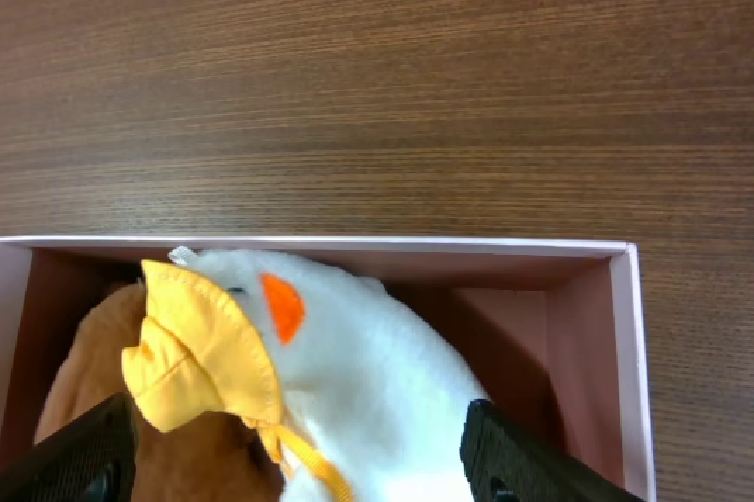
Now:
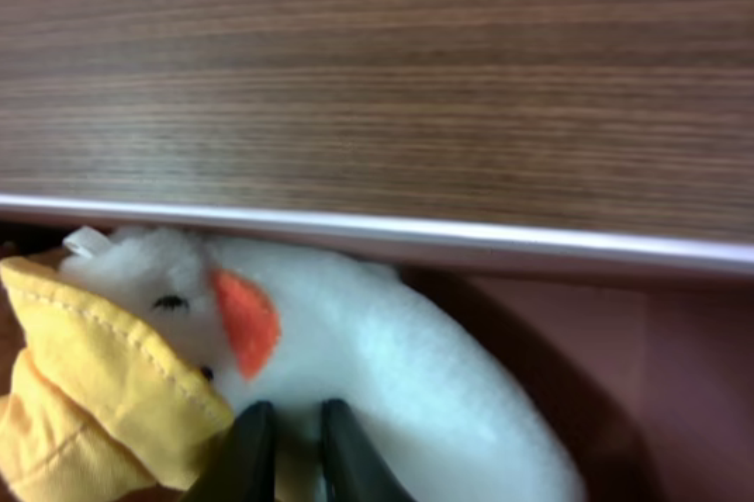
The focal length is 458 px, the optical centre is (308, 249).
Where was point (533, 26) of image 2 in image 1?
[464, 120]
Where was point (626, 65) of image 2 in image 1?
[524, 145]
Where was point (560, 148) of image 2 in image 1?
[486, 200]
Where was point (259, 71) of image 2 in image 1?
[280, 154]
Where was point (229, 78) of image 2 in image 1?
[259, 159]
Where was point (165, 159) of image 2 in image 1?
[213, 217]
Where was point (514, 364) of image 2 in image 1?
[466, 349]
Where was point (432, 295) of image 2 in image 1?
[406, 303]
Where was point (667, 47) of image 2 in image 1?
[548, 133]
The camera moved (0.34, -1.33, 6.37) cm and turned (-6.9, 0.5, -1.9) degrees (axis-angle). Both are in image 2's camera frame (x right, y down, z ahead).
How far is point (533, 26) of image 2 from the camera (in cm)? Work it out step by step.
Same point in image 1: (464, 120)
Lens distortion: small
With the camera's turn undone = (464, 120) rotated by (6.9, -0.5, 1.9) degrees = (471, 64)
Parallax in x = 471 - 533 = -62 px
Pixels from centre = 471 - 308 = 163 px
Depth = (focal length × move right - pixels from centre × move ahead) / parallax = (458 × 0.34 - 163 × 6.37) / (-62) = (155.72 - 1038.31) / (-62) = -882.59 / (-62) = 14.2 cm
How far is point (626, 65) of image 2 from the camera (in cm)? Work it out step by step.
Same point in image 1: (524, 145)
Lens distortion: small
With the camera's turn undone = (524, 145) rotated by (6.9, -0.5, 1.9) degrees = (531, 93)
Parallax in x = 531 - 626 = -95 px
Pixels from centre = 531 - 308 = 223 px
Depth = (focal length × move right - pixels from centre × move ahead) / parallax = (458 × 0.34 - 223 × 6.37) / (-95) = (155.72 - 1420.51) / (-95) = -1264.79 / (-95) = 13.3 cm
